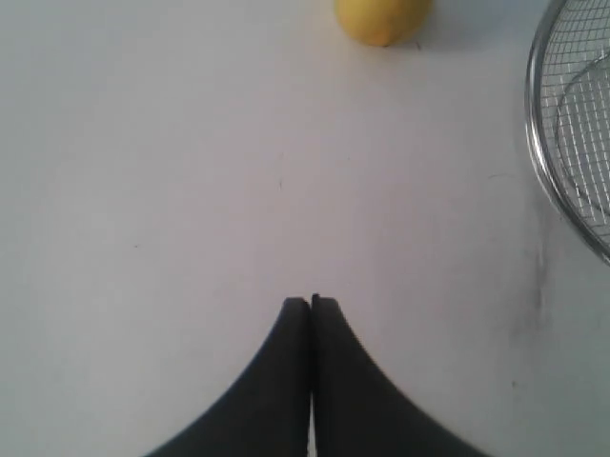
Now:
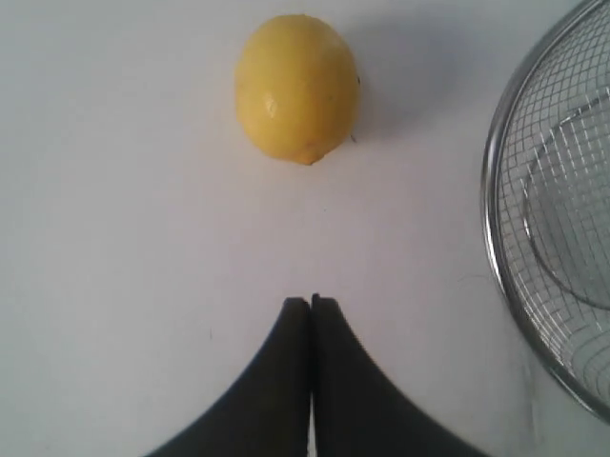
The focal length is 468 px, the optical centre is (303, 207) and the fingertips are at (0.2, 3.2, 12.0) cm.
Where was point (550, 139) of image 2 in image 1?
[584, 71]
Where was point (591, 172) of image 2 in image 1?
out of view
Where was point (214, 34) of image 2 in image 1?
out of view
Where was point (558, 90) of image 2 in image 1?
[595, 27]
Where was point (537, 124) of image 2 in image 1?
[575, 53]
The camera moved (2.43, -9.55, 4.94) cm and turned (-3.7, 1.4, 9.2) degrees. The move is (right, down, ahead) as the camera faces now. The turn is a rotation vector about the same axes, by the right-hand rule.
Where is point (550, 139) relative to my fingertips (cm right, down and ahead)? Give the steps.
Same point in image 1: (584, 71)
Lens distortion: small
With the camera's turn undone = (584, 71) rotated by (3.7, -1.4, -9.2) degrees = (547, -3)
Disparity in y = -3 - 139 = -142 px
Pixels from centre = -3 - 207 = -210 px
Depth = (focal length × move down - pixels from centre × move ahead) / disparity = (468 × (-9.55) - (-210) × 4.94) / (-142) = (-4469.4 - (-1037.4)) / (-142) = -3432 / (-142) = 24.2 cm
Right of the camera ≈ 12.6 cm
Down from the camera ≈ -3.5 cm
Offset = (right, down, depth) - fingertips = (12.6, -3.5, 24.2) - (0.2, 3.2, 12.0) = (12.4, -6.7, 12.2) cm
Would the fingertips close on that exact spot? no
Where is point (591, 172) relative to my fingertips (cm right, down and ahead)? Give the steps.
Same point in image 1: out of view, so can't triangulate
Depth by eye ≈ 24.3 cm
Right of the camera ≈ 14.8 cm
Down from the camera ≈ -1.8 cm
Offset = (right, down, depth) - fingertips = (14.8, -1.8, 24.3) - (0.2, 3.2, 12.0) = (14.6, -5.0, 12.3) cm
Would the fingertips close on that exact spot? no
